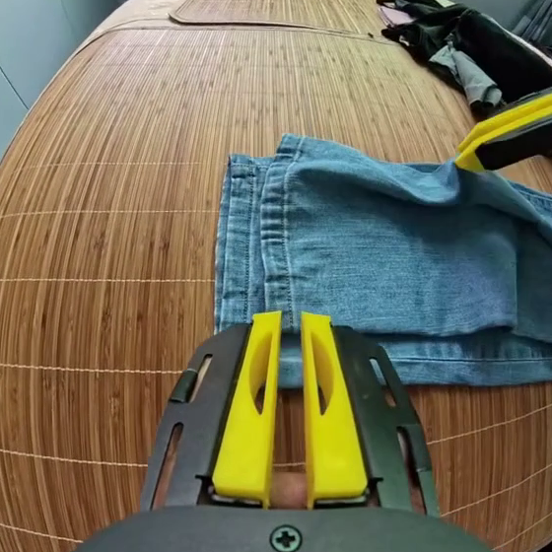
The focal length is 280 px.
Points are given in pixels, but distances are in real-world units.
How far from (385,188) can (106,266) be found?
287mm

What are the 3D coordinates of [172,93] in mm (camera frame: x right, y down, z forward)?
(-147, -266, 342)

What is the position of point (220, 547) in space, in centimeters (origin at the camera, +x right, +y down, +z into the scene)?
(-1.2, 5.4, 3.8)

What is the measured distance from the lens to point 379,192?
0.281m

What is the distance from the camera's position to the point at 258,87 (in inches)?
14.36

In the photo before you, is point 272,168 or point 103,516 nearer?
point 103,516

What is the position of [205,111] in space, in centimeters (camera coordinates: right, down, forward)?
(-9.3, -22.0, 33.4)

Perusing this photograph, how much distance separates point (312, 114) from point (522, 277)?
0.342 metres

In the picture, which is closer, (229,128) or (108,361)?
(108,361)

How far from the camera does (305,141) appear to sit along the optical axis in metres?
0.300

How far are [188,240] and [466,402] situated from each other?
0.328 metres

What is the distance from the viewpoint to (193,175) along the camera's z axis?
0.963ft

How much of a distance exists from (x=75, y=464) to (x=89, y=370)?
0.089 metres

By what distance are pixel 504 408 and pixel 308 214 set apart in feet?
1.006

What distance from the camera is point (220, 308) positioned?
0.243 m

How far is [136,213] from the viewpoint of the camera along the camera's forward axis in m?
0.266

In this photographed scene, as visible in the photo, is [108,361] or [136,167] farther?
[136,167]

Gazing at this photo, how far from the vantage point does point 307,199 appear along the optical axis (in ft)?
0.893

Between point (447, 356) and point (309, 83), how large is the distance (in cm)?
41.3

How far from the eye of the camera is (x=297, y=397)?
21.1 centimetres

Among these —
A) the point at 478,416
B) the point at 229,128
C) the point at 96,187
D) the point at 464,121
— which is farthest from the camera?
the point at 464,121

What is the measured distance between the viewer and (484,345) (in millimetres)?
238

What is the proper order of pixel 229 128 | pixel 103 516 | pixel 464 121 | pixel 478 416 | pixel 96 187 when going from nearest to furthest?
pixel 103 516
pixel 478 416
pixel 96 187
pixel 229 128
pixel 464 121
